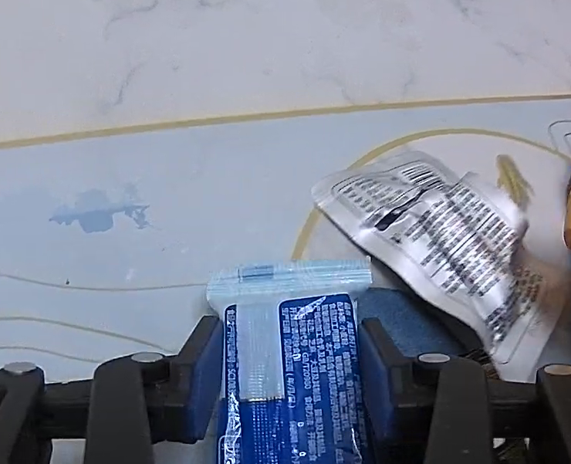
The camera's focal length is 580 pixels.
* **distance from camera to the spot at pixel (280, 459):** 0.134 meters.
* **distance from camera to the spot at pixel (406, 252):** 0.215 meters.
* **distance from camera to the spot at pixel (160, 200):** 0.214 meters.
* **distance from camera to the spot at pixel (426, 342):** 0.206 meters.
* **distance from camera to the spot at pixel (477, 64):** 0.326 meters.
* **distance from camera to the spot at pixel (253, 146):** 0.242 meters.
